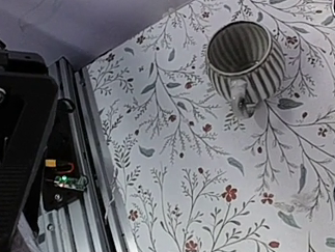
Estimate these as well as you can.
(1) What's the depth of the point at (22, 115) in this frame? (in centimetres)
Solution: 11.6 cm
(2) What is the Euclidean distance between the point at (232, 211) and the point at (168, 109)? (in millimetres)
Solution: 183 mm
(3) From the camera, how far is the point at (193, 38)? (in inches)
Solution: 22.0 in
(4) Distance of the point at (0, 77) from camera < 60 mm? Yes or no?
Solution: no
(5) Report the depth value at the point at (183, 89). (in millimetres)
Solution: 515 mm
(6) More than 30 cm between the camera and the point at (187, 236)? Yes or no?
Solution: yes
